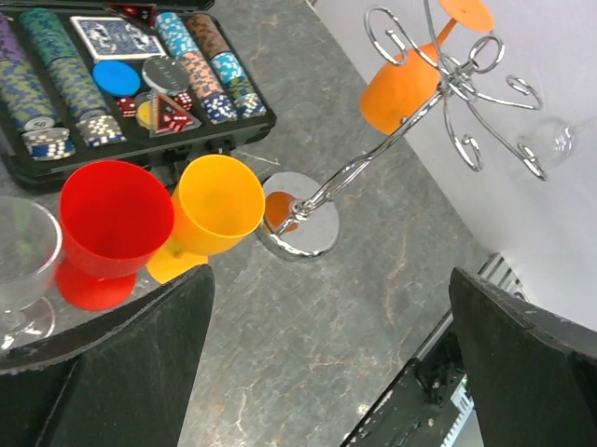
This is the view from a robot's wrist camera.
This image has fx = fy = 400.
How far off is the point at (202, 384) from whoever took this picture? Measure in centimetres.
45.5 centimetres.
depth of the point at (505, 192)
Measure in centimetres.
Around 79.5 centimetres.
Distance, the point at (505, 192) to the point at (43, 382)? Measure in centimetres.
They're about 87.0 centimetres apart.
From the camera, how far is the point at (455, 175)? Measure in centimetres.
It's roughly 84.1 centimetres from the lens.
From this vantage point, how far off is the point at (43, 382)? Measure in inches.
Roughly 2.6 inches from the viewpoint.
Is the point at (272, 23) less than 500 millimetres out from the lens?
No
